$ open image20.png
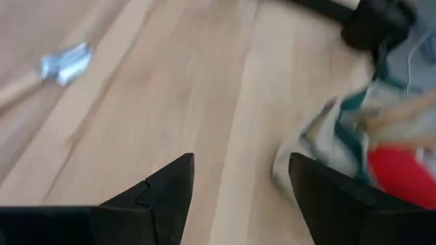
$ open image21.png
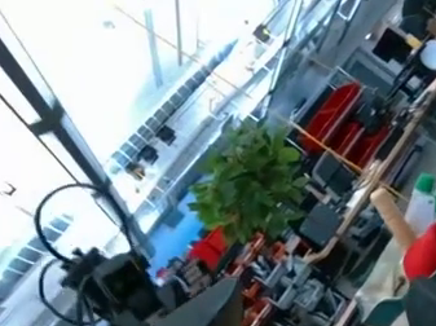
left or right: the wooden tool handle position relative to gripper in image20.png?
left
